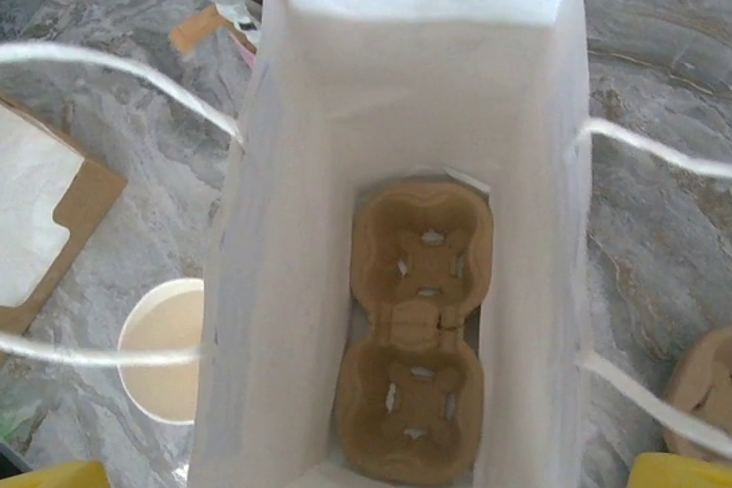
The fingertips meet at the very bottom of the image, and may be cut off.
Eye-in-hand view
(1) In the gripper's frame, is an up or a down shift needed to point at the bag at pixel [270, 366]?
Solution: down
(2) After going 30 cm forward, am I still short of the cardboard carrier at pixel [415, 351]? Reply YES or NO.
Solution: NO
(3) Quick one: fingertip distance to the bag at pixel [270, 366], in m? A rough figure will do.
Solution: 0.14 m
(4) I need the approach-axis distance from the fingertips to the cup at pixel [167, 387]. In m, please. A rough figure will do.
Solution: 0.22 m
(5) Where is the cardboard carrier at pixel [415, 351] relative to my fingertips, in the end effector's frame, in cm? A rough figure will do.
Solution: 4 cm to the right, 14 cm down, 26 cm forward
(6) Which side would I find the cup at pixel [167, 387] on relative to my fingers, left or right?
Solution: left
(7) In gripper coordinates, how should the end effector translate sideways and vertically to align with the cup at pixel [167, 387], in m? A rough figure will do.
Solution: 0.13 m to the left, 0.14 m down
